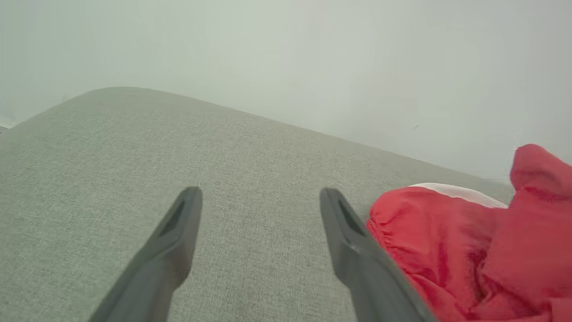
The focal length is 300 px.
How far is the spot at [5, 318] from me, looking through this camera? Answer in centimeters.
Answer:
Approx. 13.7 cm.
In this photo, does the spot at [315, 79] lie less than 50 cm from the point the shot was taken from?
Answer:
No.
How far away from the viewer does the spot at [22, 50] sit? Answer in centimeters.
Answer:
Approx. 60.8 cm.
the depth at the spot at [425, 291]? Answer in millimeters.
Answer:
Approx. 203 mm.
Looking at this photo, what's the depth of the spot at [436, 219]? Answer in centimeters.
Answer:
Approx. 25.8 cm.
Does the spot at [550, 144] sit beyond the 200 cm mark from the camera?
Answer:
No.
